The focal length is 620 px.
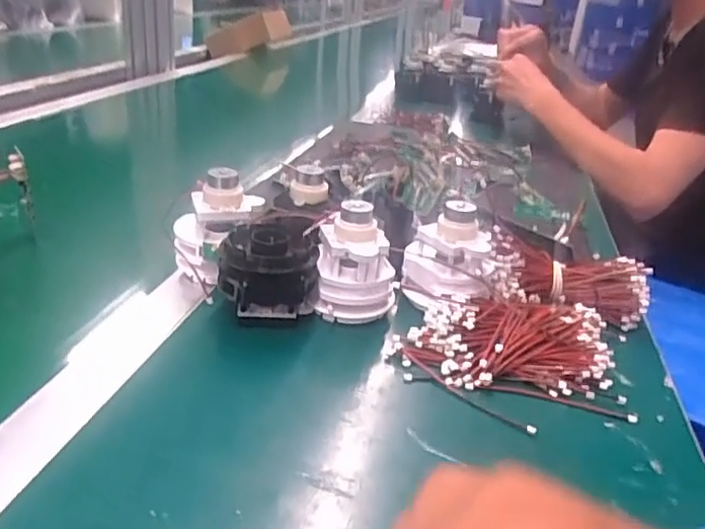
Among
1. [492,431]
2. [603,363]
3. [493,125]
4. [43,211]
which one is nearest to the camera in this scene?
[492,431]

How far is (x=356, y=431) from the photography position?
355 mm

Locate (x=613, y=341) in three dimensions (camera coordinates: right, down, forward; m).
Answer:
(0.201, 0.059, 0.480)

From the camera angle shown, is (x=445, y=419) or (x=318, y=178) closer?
(x=445, y=419)

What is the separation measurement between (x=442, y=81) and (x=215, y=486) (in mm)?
1137

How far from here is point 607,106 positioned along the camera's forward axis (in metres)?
1.251

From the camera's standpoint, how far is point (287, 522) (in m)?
0.294

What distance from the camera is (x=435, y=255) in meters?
0.482

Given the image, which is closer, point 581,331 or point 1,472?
point 1,472

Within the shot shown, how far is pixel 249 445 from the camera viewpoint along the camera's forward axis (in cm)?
34.1

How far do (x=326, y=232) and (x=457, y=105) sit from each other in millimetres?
1022

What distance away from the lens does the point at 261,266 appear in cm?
41.2

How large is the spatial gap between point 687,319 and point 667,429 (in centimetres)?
57.0

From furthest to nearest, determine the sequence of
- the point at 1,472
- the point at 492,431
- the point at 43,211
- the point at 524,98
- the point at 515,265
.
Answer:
1. the point at 43,211
2. the point at 524,98
3. the point at 515,265
4. the point at 492,431
5. the point at 1,472

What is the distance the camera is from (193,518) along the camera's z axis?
0.292 m

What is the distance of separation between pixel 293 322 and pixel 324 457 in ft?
0.436

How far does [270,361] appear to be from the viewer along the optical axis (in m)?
0.413

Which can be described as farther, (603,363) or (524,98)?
(524,98)

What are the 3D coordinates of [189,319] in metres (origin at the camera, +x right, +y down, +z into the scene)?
(-0.117, 0.040, 0.449)

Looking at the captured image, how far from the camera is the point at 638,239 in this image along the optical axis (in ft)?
3.178

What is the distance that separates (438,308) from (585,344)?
10.4cm

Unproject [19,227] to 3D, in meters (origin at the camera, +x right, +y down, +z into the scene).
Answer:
(-0.303, -0.034, 0.567)

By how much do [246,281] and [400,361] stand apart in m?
0.117
